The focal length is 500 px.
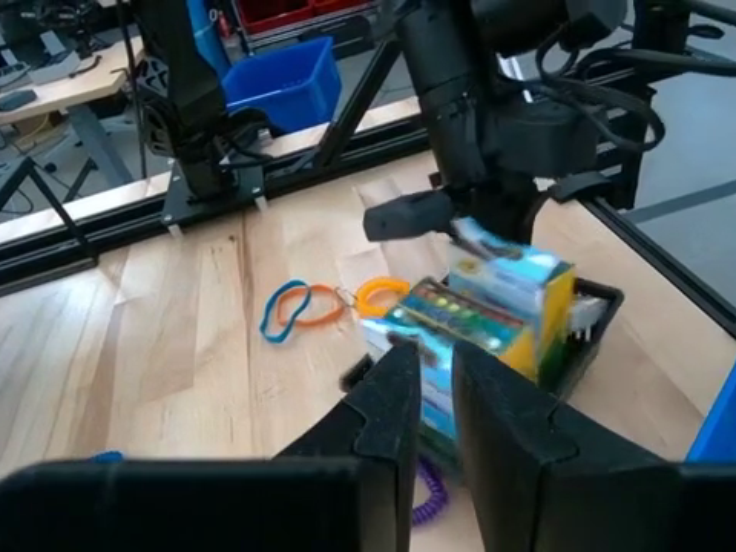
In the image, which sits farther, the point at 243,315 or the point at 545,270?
the point at 243,315

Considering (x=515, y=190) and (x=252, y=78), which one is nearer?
(x=515, y=190)

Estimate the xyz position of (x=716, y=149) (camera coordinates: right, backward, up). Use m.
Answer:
(1.380, -1.886, 0.501)

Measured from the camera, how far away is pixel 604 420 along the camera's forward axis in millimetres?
299

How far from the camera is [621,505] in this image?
4.1 centimetres

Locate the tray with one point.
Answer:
(580, 313)

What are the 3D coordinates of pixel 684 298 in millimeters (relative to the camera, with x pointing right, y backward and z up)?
(235, -355, -16)

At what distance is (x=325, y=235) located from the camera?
20.86 inches

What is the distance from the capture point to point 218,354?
0.428 metres

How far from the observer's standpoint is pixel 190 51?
0.505 m

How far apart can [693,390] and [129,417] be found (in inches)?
15.96

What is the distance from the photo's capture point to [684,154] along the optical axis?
1.908 metres

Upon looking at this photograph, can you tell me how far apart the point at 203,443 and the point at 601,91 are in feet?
1.150

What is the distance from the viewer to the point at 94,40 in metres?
2.152

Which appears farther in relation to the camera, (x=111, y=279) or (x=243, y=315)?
(x=111, y=279)

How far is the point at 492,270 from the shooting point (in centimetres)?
27.1

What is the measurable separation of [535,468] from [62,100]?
5.964ft

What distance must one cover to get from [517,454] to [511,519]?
11 mm
